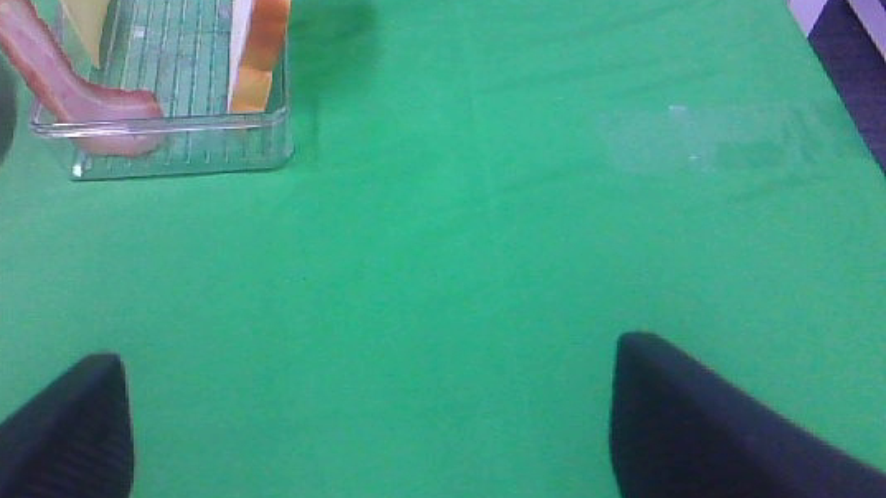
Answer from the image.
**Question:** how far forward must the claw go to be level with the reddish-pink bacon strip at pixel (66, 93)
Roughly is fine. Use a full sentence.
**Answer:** In the pointing direction, the distance still to close between the jaws and the reddish-pink bacon strip at pixel (66, 93) is 33 centimeters.

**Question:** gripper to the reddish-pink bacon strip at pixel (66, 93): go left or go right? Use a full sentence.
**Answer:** The reddish-pink bacon strip at pixel (66, 93) is positioned to the gripper's left.

